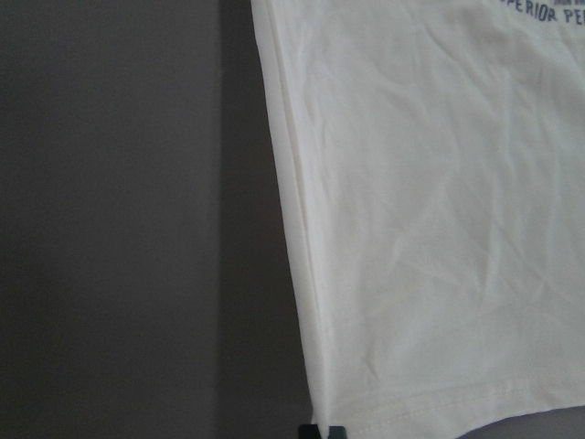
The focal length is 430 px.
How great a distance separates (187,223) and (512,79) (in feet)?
0.920

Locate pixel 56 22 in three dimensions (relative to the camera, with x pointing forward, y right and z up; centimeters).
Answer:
(28.0, -15.7, 13.2)

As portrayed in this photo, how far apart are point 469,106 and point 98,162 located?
274 mm

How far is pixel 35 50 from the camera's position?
10.89 inches

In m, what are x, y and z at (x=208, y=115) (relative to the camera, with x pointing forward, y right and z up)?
(0.296, -0.059, 0.074)

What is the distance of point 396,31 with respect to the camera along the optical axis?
31.5 centimetres

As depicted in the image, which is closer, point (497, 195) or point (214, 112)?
point (214, 112)

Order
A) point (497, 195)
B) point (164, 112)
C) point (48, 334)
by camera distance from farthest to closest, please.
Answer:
point (497, 195) → point (164, 112) → point (48, 334)

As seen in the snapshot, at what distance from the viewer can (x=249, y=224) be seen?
0.285 meters

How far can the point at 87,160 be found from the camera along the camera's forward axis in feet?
0.906

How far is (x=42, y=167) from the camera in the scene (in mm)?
269

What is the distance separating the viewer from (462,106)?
32.8 cm

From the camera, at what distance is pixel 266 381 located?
28.2cm

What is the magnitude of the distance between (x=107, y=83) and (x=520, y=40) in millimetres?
315

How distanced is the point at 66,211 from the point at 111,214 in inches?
1.05

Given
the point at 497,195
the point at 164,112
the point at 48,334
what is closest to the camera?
the point at 48,334

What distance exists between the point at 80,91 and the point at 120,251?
0.365 feet

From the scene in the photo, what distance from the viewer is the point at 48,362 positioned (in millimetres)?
256

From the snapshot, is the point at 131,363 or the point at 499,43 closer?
the point at 131,363

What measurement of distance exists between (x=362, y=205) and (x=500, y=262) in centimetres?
11.6

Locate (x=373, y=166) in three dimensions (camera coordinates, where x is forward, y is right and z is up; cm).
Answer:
(29.9, 5.6, 3.9)

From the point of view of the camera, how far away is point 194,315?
10.90 inches

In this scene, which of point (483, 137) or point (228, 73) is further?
point (483, 137)
